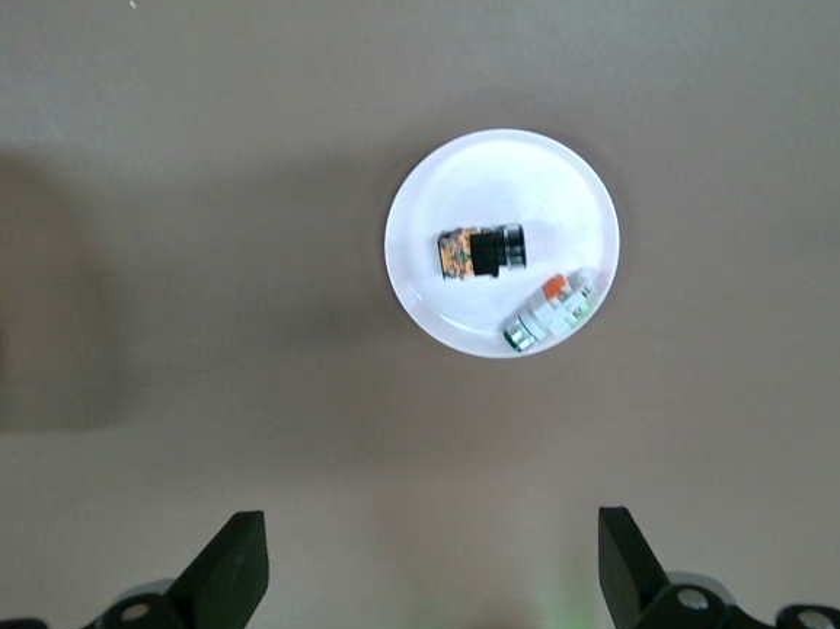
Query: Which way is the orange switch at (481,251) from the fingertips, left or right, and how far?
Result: 23 mm to the right to line up with the orange switch at (481,251).
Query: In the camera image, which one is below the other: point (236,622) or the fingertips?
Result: In the camera image, point (236,622) is below the fingertips.
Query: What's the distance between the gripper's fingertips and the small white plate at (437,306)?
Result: Roughly 320 mm.
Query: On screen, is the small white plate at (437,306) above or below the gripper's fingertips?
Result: In the 2D image, the small white plate at (437,306) is above the gripper's fingertips.
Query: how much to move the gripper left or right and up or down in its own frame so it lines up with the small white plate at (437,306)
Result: The alignment correction needed for the small white plate at (437,306) in the end effector's frame is 13 mm to the left and 29 mm up.
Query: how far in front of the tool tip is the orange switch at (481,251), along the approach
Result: That'd be 278 mm.
